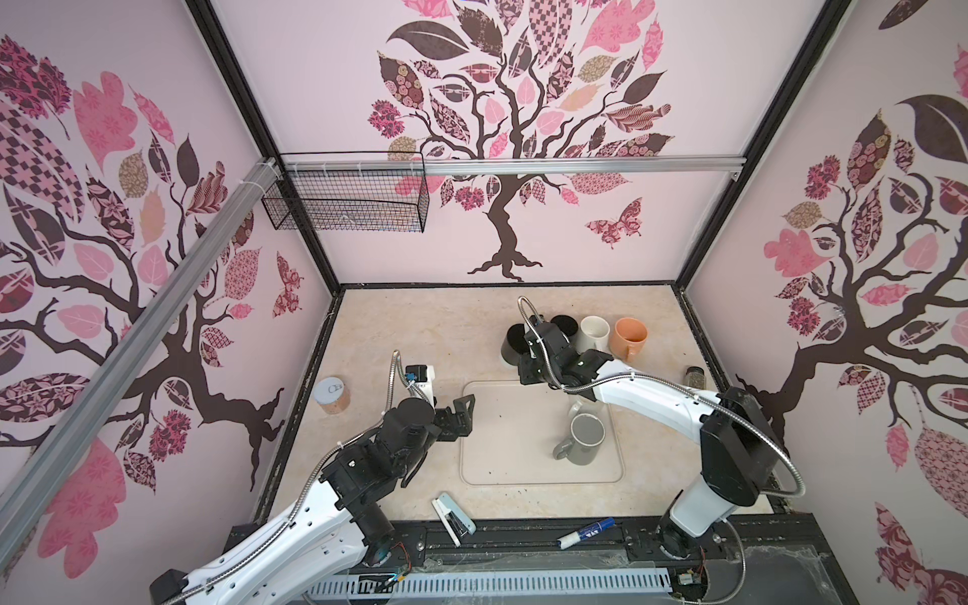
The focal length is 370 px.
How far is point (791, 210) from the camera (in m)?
0.829
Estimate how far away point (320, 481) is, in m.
0.501
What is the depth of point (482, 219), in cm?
109.6
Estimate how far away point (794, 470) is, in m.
0.405
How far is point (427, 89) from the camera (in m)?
0.818
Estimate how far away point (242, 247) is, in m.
0.818
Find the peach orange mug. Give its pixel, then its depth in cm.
(628, 342), 98.6 cm
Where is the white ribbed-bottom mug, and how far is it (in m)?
(594, 333), 1.077 m
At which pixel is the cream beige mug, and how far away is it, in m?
(587, 413), 0.819 m
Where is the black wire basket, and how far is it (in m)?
(306, 190), 0.965 m
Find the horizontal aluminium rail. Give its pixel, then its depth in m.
(544, 165), 0.954 m
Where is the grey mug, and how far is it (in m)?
(588, 432), 0.793 m
